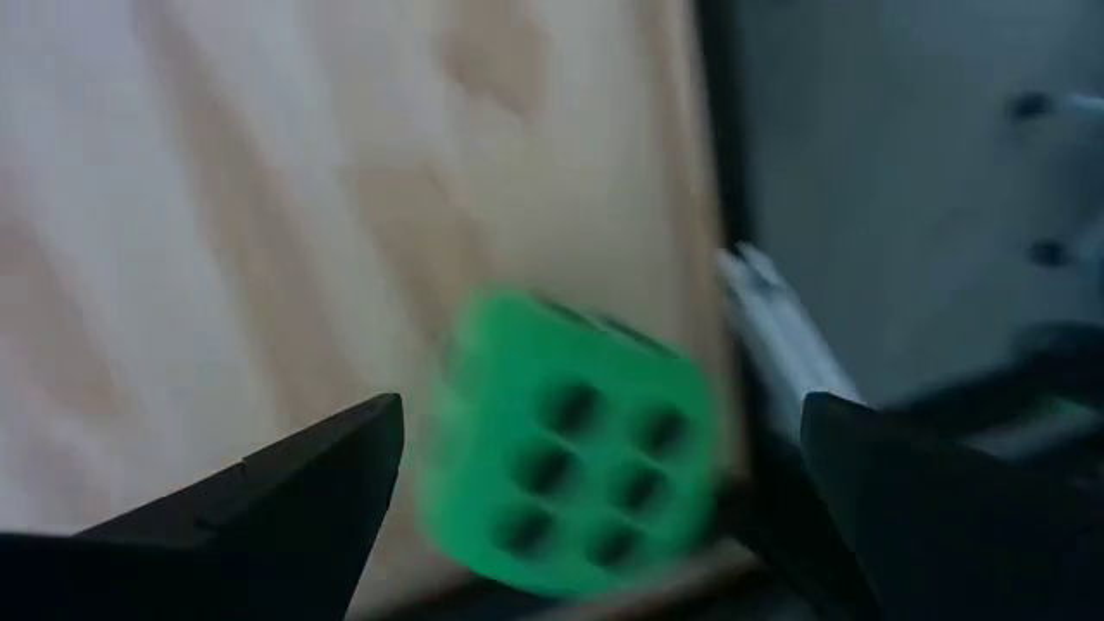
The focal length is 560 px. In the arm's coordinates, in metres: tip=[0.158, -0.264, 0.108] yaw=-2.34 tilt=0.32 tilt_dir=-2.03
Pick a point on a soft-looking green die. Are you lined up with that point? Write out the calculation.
Soft-looking green die: at (570, 452)
Spot straight below the gripper: (544, 346)
Error right in the picture ~ 0.005 m
Error up in the picture ~ -0.030 m
Picture right, in the arm's axes = (cos(yaw), sin(yaw)) = (cos(-2.34), sin(-2.34)) = (-0.696, -0.718)
Picture up, in the arm's axes = (-sin(yaw), cos(yaw)) = (0.718, -0.696)
Move = error right * picture right + error up * picture up = 0.005 * (-0.696, -0.718) + (-0.030) * (0.718, -0.696) = (-0.025, 0.017) m
New position = tip + move = (0.158, -0.264) + (-0.025, 0.017) = (0.133, -0.247) m
Length of the move = sqrt((-0.025)**2 + 0.017**2) = 0.030 m
Lined up (within 0.02 m)? 0.030 >= 0.02, so no
